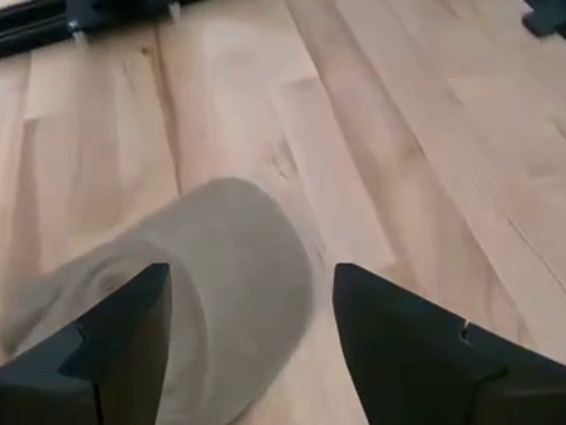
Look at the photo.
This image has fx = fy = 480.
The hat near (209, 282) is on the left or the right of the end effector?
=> Left, I think.
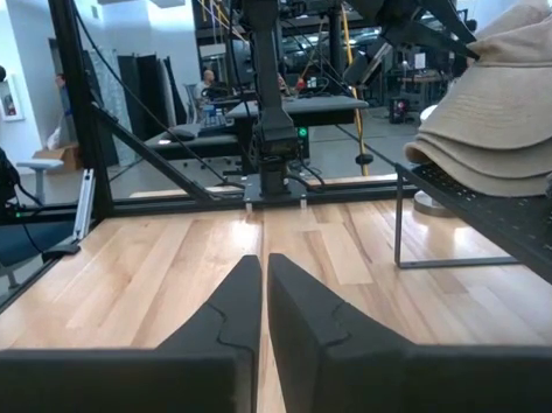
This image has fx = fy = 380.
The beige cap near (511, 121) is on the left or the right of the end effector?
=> Right, I think.
